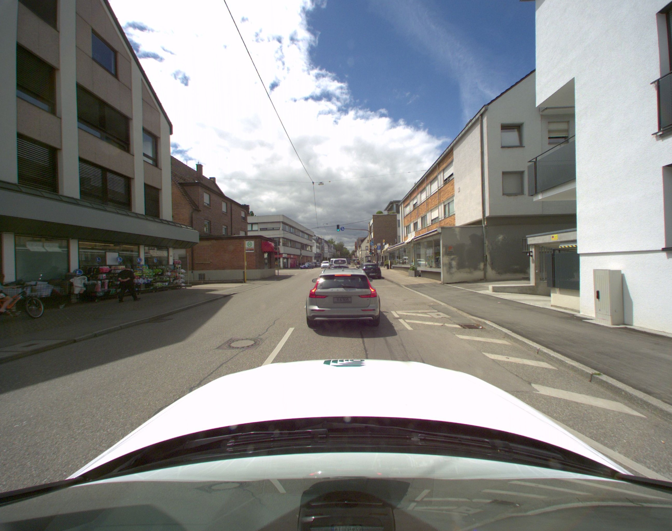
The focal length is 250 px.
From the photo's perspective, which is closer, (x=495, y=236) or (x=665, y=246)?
(x=665, y=246)

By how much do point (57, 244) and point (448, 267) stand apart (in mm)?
18163

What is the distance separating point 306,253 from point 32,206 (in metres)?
70.2

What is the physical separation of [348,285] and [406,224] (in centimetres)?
2929

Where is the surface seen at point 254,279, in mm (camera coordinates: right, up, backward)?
(-8335, -1448, -24428)

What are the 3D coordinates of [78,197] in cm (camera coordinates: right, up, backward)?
(-1074, 268, -1031)

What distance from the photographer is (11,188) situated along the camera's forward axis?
7620 mm

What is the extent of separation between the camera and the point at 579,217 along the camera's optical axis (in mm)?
6496

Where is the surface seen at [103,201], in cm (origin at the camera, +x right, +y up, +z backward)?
(-1099, 287, -1163)

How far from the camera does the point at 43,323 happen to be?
6979 mm

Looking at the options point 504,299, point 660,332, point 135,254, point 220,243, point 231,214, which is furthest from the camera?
point 231,214

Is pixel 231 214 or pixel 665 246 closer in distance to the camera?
pixel 665 246

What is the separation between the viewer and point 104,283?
36.1 ft

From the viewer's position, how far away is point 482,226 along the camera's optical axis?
15.1 m

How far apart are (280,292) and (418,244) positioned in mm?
14098

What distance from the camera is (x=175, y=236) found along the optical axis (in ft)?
47.4

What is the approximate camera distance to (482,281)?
1471 centimetres

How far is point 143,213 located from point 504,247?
67.7 feet

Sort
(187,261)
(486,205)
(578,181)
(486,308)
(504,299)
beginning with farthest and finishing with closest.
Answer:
1. (187,261)
2. (486,205)
3. (504,299)
4. (486,308)
5. (578,181)

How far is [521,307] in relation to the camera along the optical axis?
25.4 feet

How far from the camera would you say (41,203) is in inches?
321

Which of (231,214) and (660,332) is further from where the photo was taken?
(231,214)

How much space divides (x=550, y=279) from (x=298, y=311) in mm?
7925
